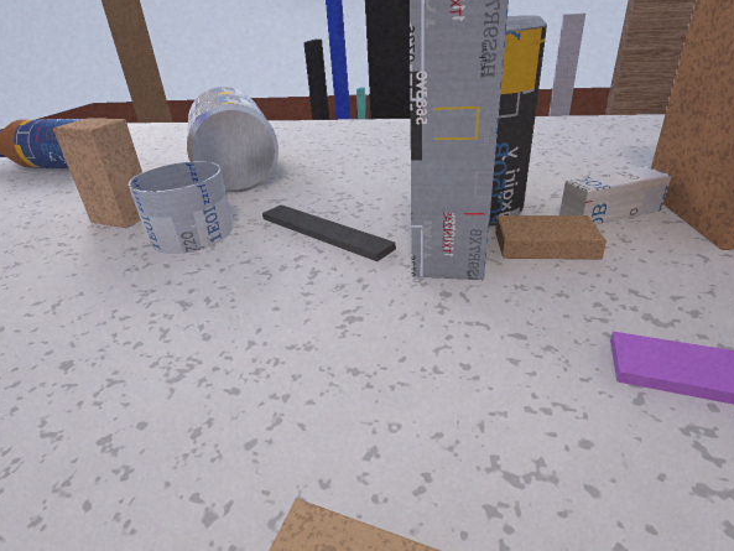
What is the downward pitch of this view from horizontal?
About 32°
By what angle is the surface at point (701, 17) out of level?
About 90°
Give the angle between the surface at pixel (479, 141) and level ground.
About 90°
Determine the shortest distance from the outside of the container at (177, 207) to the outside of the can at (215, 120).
About 3.7cm
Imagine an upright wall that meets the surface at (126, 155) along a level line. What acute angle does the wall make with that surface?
About 0°
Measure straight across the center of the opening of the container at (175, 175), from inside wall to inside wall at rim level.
About 5.7cm
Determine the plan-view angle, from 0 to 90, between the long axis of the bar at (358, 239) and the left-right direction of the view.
About 40°
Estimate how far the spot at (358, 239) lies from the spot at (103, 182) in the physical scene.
About 19.3cm
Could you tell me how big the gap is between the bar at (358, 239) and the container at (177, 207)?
About 2.3cm
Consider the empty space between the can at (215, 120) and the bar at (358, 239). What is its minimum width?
About 5.4cm
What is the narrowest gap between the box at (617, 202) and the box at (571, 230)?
About 0.7cm
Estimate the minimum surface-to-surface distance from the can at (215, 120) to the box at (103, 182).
About 3.7cm
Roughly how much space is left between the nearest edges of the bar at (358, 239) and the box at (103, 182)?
About 9.7cm
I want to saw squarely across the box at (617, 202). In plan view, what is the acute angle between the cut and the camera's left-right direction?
About 74°
